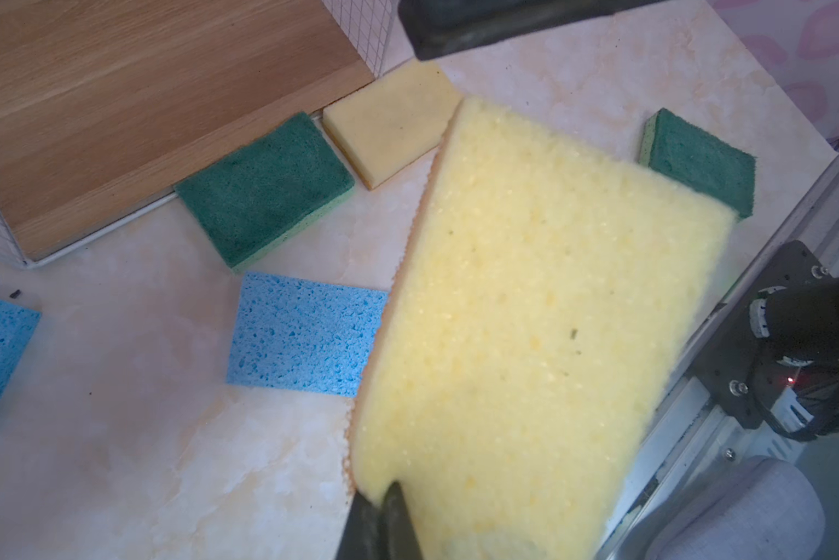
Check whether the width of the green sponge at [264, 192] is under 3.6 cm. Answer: no
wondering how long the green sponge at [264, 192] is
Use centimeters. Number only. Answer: 11.1
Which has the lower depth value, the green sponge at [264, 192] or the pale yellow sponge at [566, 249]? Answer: pale yellow sponge
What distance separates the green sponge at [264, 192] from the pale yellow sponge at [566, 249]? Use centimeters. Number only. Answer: 23.7
